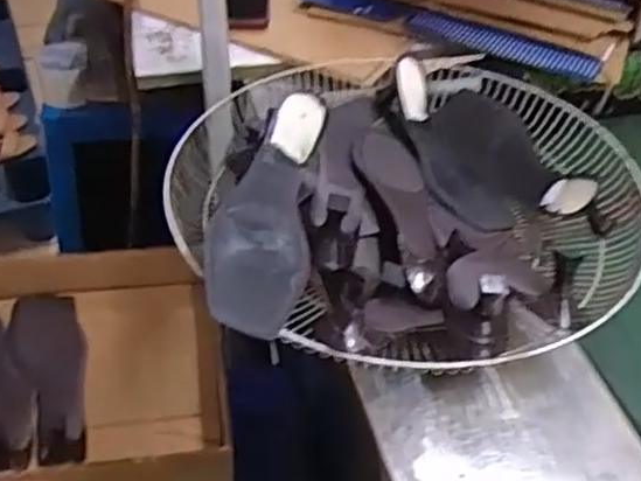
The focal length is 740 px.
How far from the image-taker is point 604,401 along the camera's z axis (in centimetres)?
60.1

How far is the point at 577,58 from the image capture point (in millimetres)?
918

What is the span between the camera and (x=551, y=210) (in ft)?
2.271

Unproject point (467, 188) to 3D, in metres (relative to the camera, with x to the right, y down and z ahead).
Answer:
(0.147, -0.052, 0.736)

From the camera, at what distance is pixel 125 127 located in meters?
1.060

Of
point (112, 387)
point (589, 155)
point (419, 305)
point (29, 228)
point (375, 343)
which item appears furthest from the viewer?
point (29, 228)

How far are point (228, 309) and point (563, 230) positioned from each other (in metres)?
0.331

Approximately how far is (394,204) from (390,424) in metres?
0.200

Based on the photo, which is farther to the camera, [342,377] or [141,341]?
[342,377]

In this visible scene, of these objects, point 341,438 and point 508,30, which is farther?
point 341,438

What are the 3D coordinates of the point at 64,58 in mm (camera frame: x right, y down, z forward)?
(-383, -272, 1104)

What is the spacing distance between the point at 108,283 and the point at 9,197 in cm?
98.8

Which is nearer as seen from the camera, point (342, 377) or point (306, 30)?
point (306, 30)

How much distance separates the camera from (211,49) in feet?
3.060

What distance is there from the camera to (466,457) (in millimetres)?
559

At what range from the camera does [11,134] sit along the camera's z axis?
1.920 metres

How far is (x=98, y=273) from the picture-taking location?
0.948 metres

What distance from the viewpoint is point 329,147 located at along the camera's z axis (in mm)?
725

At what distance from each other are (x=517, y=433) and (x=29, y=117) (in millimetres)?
1807

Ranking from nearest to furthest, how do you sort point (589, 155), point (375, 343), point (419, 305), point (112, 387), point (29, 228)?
point (375, 343)
point (419, 305)
point (589, 155)
point (112, 387)
point (29, 228)

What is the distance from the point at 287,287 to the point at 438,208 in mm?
200

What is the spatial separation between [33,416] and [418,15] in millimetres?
687

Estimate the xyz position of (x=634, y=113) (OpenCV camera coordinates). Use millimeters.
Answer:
(431, -174, 1013)
